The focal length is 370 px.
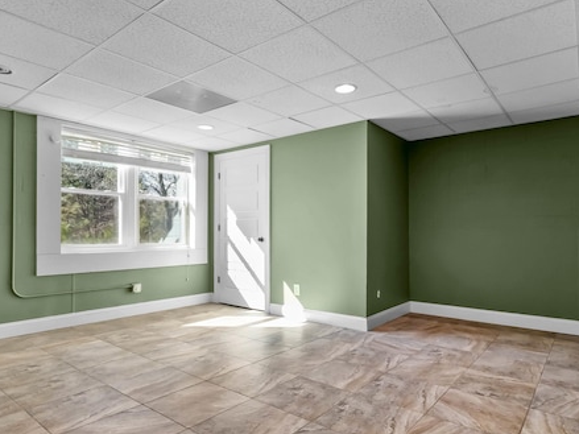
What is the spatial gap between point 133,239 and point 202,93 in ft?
8.70

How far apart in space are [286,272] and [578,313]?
11.8ft

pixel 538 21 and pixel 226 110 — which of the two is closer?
pixel 538 21

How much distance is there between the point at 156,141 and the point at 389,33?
4050mm

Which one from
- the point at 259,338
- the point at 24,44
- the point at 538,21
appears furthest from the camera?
the point at 259,338

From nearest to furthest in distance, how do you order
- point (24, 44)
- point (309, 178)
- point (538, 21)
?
point (538, 21) < point (24, 44) < point (309, 178)

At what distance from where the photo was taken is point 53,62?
10.3 feet

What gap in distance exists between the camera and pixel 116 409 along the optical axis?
8.22 ft

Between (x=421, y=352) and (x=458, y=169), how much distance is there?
8.89 ft

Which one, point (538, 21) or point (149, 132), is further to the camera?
point (149, 132)

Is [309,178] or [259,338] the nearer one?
[259,338]

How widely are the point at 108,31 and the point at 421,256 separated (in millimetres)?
4512

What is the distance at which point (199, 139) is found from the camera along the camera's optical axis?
17.9 ft

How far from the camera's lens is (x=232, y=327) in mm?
4575

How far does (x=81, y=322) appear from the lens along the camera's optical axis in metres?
4.83

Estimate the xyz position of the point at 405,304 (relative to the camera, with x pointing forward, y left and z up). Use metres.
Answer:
(5.19, -1.69, -1.26)

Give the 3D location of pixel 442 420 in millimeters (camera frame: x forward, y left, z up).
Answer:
(2231, -973, -1290)

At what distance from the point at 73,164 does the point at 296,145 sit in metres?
2.87

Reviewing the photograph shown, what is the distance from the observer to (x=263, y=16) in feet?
7.86

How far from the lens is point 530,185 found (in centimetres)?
445

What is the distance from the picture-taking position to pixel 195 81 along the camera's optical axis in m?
3.43

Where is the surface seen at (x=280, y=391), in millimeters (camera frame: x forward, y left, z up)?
(2715, 63, -1306)

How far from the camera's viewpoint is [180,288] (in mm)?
5882
